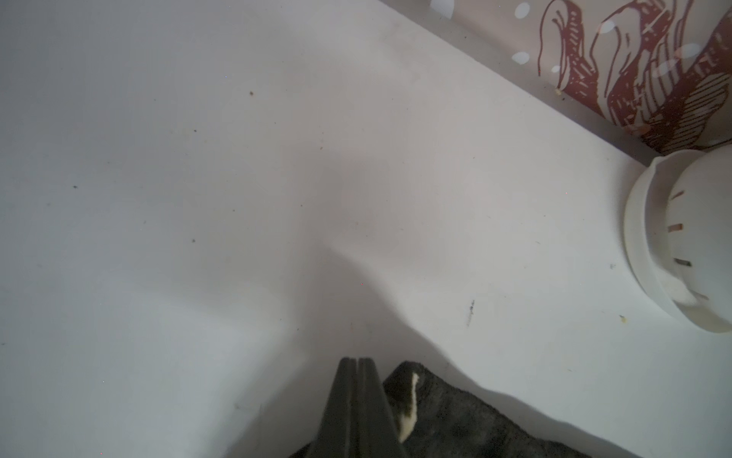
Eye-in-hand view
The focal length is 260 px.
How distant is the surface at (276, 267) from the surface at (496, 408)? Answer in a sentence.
The real-world distance between the surface at (496, 408) and the surface at (276, 267) is approximately 14.6 cm.

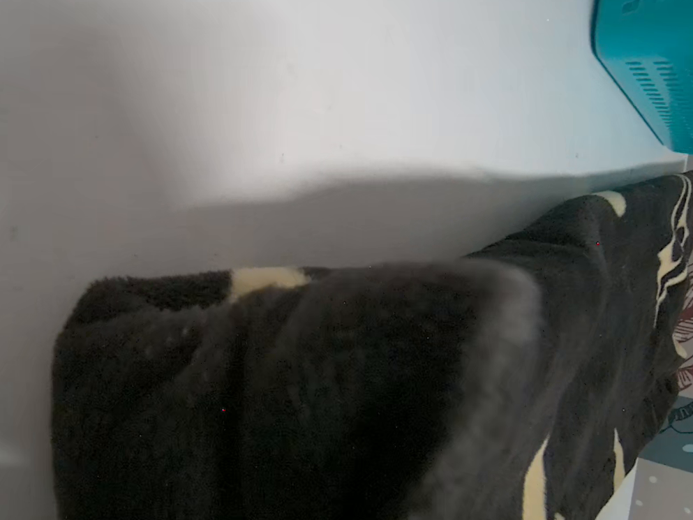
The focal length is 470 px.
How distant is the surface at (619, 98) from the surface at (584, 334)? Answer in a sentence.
The real-world distance between the surface at (584, 334) and the surface at (619, 98) is approximately 26.1 cm.

